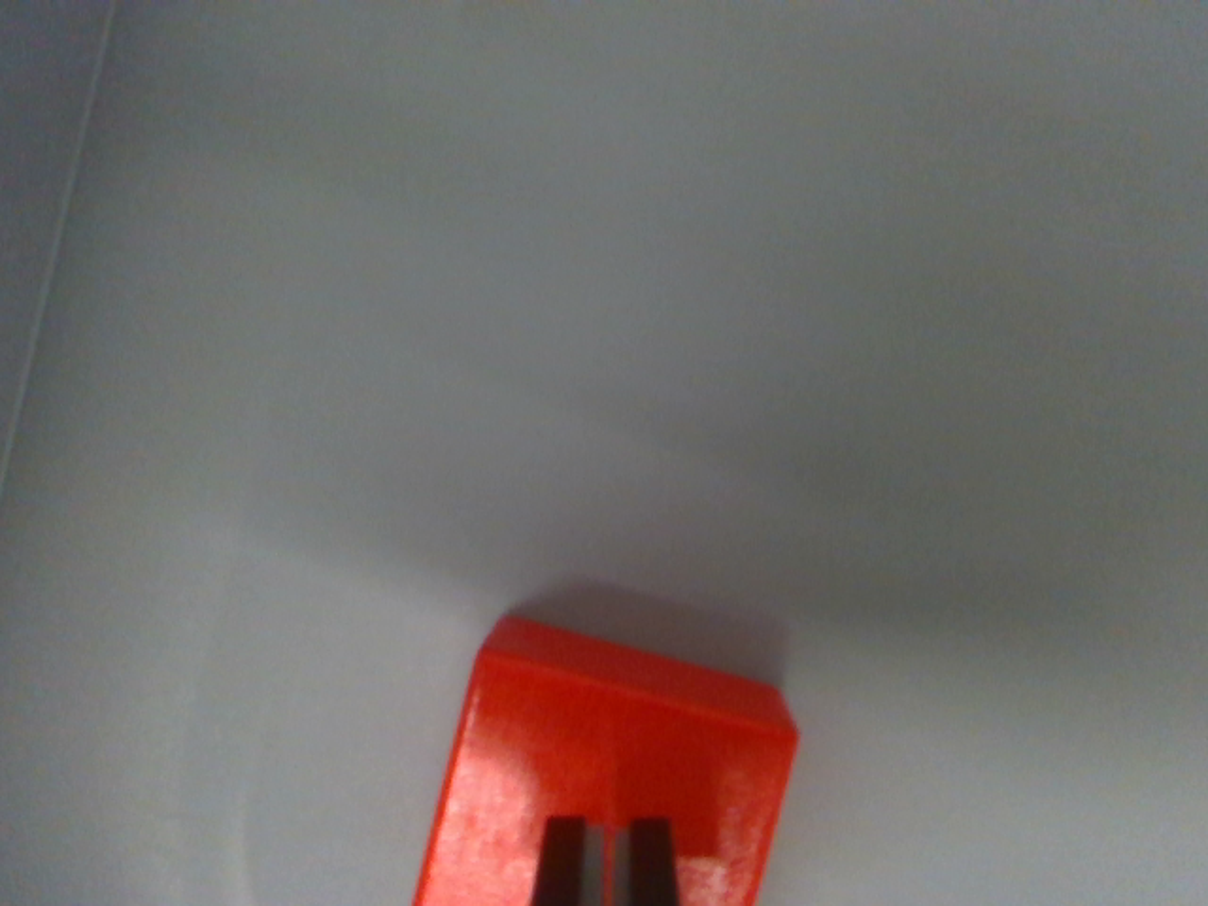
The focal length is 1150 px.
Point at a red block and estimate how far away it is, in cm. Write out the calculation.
Position in the image: (610, 735)
Endpoints: (452, 757), (770, 840)
Span in the image = sqrt((770 - 452)**2 + (840 - 757)**2) = 329 px
Actual span ~ 4.2 cm
Distance from the camera = focal length * actual span / span in the image = 1150 * 4.2 / 329 = 14.7 cm
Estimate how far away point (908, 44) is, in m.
0.16
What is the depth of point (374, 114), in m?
0.16
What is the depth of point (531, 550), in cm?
16.5
